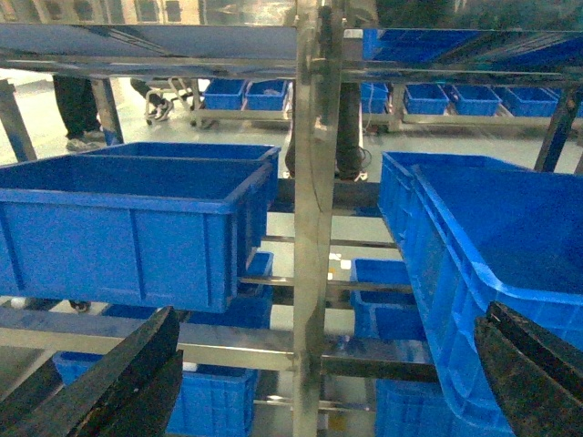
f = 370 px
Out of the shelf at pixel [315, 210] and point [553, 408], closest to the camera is point [553, 408].
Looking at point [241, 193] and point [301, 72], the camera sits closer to point [301, 72].
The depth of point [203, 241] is 19 inches.
